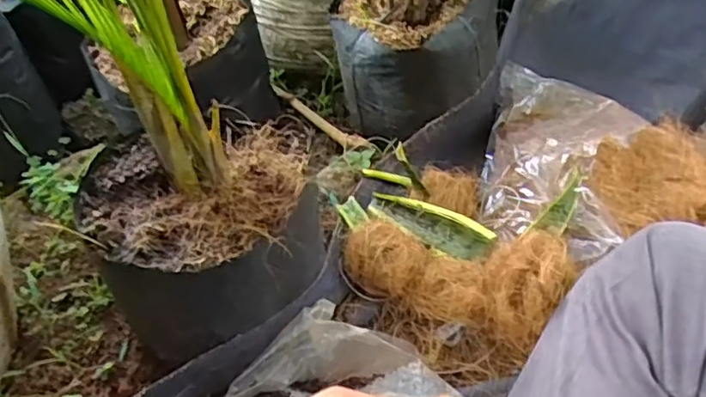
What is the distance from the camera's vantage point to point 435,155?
0.753 m

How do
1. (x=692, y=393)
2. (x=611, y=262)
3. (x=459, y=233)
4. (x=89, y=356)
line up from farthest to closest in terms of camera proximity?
(x=459, y=233), (x=89, y=356), (x=611, y=262), (x=692, y=393)

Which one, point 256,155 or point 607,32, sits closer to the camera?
point 256,155

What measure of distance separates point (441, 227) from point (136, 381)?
1.113 feet

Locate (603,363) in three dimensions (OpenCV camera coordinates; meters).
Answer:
(0.192, 0.127, 0.466)

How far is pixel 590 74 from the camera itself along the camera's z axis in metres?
0.778

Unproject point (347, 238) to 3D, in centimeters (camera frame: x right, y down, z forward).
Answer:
(-0.6, 4.1, 62.3)

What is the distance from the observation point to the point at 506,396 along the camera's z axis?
551 mm

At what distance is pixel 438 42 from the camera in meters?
0.662

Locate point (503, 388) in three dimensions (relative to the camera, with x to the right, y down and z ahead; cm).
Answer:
(13.8, 17.4, 55.5)

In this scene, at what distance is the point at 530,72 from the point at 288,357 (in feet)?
1.576

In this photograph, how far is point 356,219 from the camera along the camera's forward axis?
0.663 meters

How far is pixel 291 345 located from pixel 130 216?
177mm

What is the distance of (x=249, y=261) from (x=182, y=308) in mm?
70

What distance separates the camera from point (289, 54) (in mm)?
863

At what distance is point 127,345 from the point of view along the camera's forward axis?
23.81 inches

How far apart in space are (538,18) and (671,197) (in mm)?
328

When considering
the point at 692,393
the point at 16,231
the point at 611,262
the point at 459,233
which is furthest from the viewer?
the point at 16,231

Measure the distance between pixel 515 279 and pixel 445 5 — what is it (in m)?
0.334

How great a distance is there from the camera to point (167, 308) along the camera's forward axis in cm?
48.1

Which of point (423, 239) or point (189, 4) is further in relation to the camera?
point (189, 4)

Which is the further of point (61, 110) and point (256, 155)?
point (61, 110)

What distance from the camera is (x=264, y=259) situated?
0.468 m
